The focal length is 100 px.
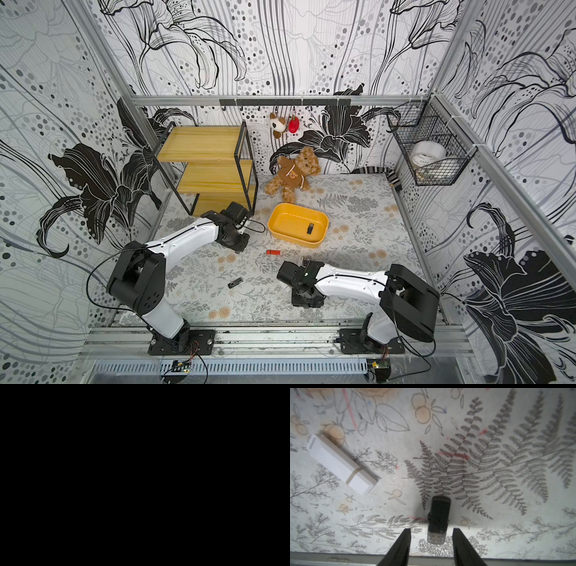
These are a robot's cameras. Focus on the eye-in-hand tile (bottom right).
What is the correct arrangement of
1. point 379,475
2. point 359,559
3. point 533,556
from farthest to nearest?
point 359,559 → point 533,556 → point 379,475

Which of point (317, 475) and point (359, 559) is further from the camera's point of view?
point (359, 559)

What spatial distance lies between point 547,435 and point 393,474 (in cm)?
12.1

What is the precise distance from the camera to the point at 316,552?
0.14 m

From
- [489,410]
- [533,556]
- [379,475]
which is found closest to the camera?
[489,410]

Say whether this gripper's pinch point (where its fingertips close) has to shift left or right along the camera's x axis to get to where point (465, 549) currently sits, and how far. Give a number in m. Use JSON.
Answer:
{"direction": "right", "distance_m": 0.022}

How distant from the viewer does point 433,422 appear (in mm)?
72

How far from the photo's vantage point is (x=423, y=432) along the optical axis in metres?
0.07

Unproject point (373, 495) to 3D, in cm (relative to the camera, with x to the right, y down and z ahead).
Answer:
(-5.8, 1.8, 9.9)

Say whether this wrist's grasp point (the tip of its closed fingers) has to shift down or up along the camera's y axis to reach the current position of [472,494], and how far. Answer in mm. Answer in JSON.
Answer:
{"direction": "up", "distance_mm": 35}

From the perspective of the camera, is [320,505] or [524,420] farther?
[320,505]

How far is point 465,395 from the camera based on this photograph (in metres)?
0.07

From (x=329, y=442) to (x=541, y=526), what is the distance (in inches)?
8.10

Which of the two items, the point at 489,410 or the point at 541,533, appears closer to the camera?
the point at 489,410

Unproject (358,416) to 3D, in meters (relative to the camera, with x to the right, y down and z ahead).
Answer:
(-0.054, -0.042, 0.074)

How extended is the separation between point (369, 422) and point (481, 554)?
17.1 cm

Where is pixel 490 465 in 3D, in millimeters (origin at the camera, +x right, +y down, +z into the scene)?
(47, -9, 81)

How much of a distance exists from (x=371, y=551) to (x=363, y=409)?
6.11 inches

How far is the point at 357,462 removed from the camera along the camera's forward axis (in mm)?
88

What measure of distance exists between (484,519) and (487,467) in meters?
0.05

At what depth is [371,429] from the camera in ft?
0.25

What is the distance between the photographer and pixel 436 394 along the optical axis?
0.217 feet

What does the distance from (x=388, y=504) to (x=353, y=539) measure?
0.08 m

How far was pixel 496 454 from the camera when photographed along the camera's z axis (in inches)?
3.05

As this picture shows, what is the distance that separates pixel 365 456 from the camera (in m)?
0.09

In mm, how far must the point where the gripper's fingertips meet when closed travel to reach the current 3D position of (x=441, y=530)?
10

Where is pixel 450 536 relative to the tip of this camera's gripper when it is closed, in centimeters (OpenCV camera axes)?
(2.0, 1.3, 1.8)
